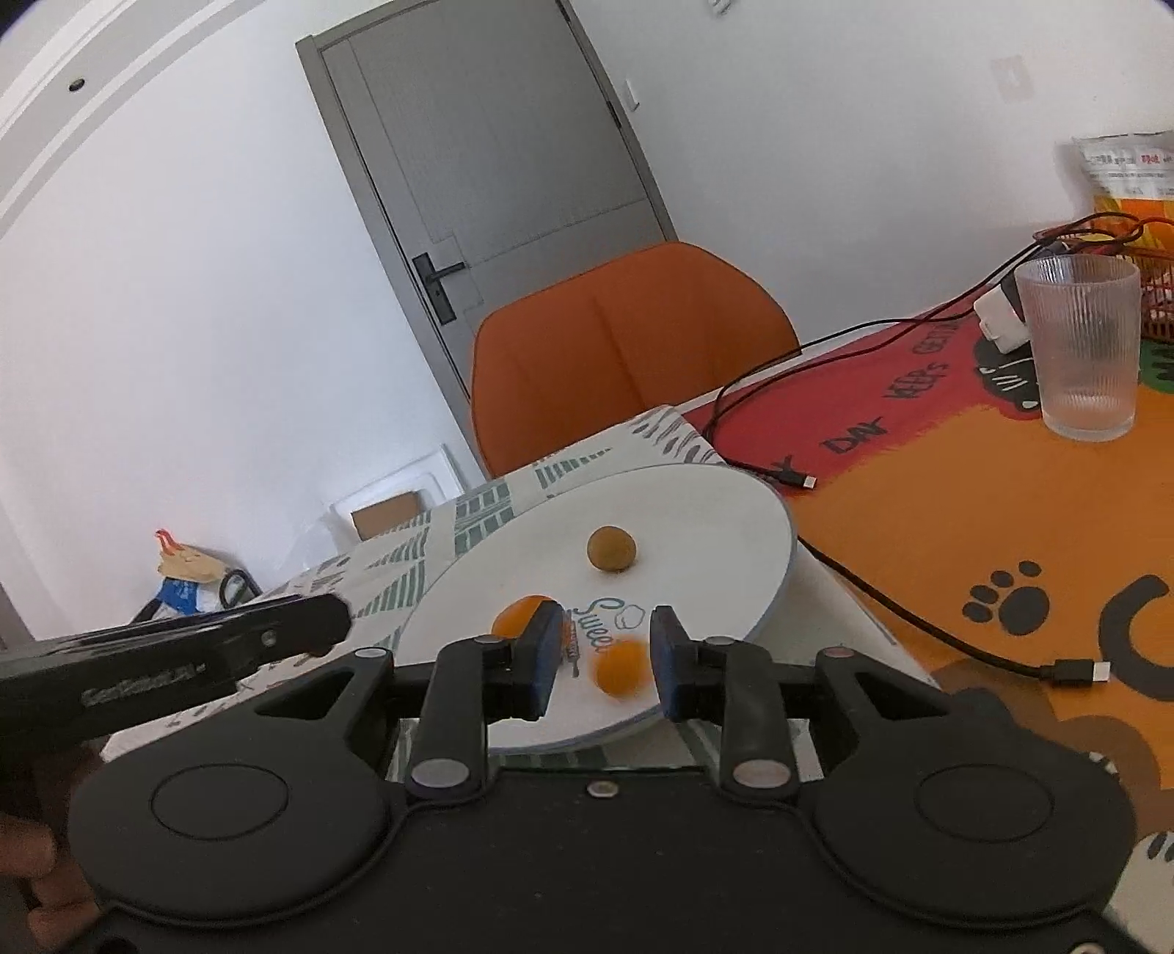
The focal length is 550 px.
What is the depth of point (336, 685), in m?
0.079
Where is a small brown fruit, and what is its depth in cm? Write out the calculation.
Pixel: (609, 548)
Edge pixels: (587, 549), (636, 549)
Size in the image = 636 - 587 = 49 px
True size: about 2.8 cm
Depth = focal length * true size / size in the image = 550 * 2.8 / 49 = 31.4 cm
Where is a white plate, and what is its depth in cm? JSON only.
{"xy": [715, 534], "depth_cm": 27.8}
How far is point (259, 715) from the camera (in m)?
0.064
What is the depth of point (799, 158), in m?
0.847
